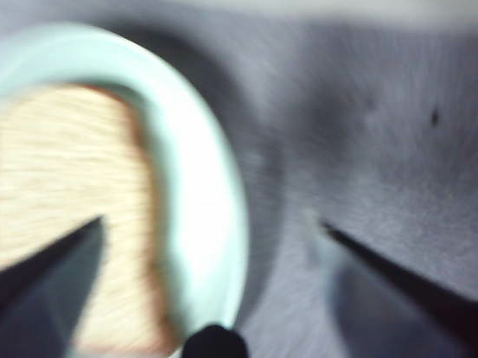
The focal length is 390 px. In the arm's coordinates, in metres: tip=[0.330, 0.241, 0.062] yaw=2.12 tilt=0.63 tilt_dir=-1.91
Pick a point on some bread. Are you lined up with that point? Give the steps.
Bread: pixel (64, 203)
Where the gripper would land if lowered vertically: (253, 215)
Gap right in the picture: about -0.094 m
Gap up in the picture: about 0.004 m
Picture right, in the arm's axes = (cos(yaw), sin(yaw)) = (cos(2.12), sin(2.12)) = (-0.522, 0.853)
Picture up, in the arm's axes = (-sin(yaw), cos(yaw)) = (-0.853, -0.522)
Move = gap right * picture right + gap up * picture up = -0.094 * (-0.522, 0.853) + 0.004 * (-0.853, -0.522) = (0.046, -0.082) m
Target = tip + move = (0.330, 0.241) + (0.046, -0.082) = (0.376, 0.159) m
Distance to move = sqrt(0.046^2 + (-0.082)^2) = 0.094 m
Lined up (within 0.02 m)? 0.094 >= 0.02, so no
